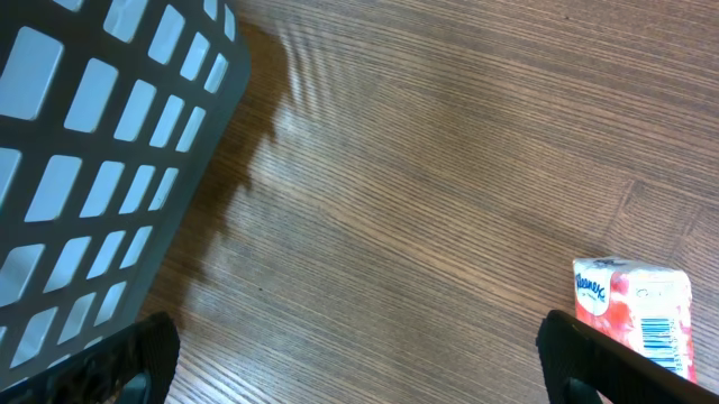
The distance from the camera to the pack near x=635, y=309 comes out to 16.3 centimetres.
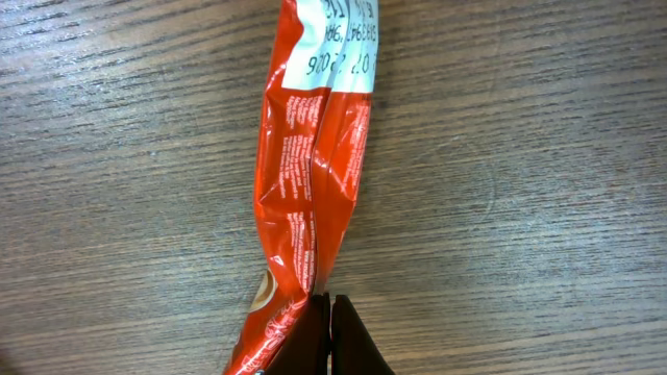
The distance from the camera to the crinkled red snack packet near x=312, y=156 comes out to 9.3 centimetres.
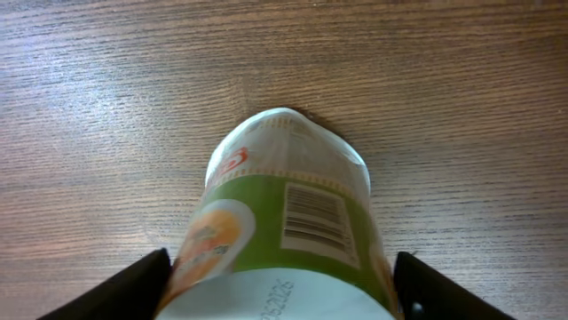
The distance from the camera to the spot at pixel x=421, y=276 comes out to 7.6 centimetres.
